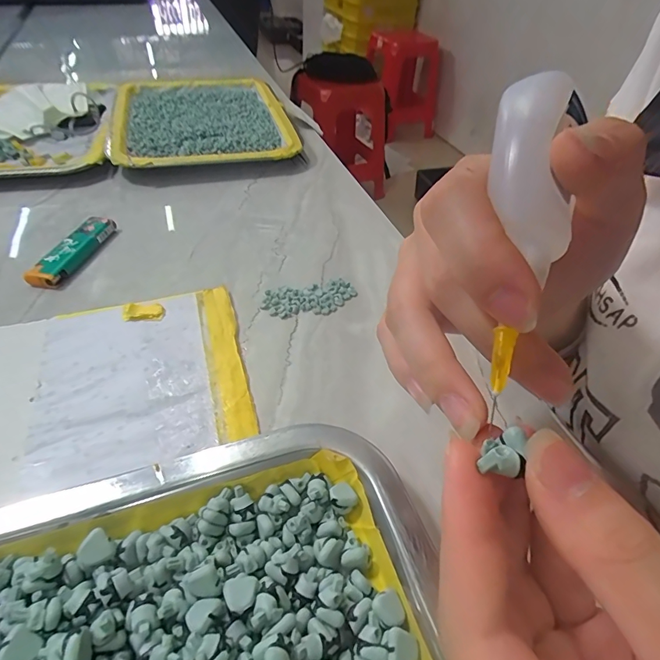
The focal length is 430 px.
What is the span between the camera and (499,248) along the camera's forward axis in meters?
0.108

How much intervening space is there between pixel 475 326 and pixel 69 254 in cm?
29.9

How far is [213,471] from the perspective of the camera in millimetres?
186

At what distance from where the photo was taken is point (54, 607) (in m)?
0.147

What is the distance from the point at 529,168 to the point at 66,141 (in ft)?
1.727

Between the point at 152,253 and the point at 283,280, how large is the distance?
0.108m

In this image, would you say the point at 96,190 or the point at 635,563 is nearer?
the point at 635,563

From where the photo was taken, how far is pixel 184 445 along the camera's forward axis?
8.26 inches

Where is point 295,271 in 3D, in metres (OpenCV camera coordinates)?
(-0.026, -0.044, 0.318)

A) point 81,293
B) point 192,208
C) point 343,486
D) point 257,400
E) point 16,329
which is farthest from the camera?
point 192,208

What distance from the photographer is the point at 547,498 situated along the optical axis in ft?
0.315

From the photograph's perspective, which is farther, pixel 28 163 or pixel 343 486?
pixel 28 163

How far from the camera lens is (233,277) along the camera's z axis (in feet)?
1.020

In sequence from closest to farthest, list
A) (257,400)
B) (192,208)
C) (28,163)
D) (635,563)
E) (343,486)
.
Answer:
(635,563) < (343,486) < (257,400) < (192,208) < (28,163)

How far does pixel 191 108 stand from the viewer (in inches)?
21.44

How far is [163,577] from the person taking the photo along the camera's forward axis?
0.162 m

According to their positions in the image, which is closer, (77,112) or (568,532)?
(568,532)

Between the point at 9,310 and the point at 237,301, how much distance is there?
0.145 m

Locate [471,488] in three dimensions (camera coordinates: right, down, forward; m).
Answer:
(0.034, 0.038, 0.101)

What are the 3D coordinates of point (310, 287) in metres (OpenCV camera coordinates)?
(-0.014, -0.030, 0.302)

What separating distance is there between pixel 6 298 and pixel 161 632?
0.244 metres

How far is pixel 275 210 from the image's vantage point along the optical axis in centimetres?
38.3

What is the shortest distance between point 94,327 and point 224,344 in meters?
0.082
